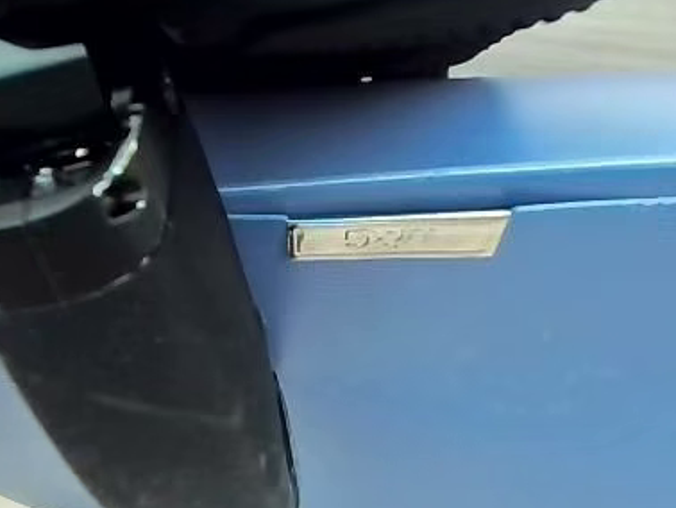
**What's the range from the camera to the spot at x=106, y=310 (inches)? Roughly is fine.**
2

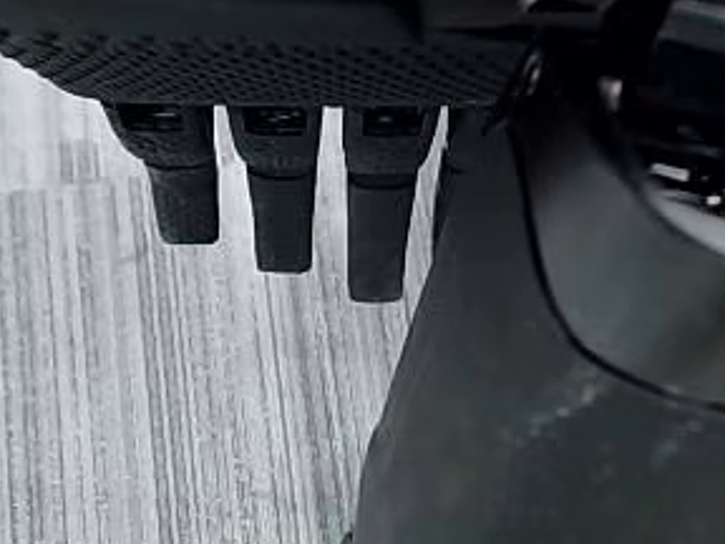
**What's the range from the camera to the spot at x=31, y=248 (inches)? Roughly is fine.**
28

